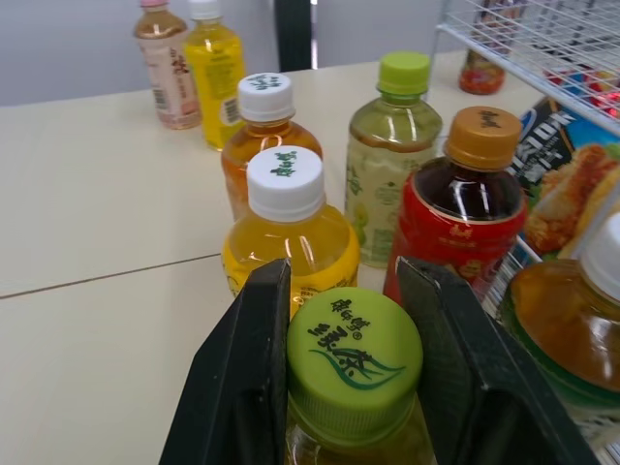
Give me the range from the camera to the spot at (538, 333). The spot at (538, 333) sits about 13.4 centimetres away.
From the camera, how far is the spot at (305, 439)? The depth is 8.3 centimetres.
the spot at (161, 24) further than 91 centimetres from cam no
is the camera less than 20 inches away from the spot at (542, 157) yes
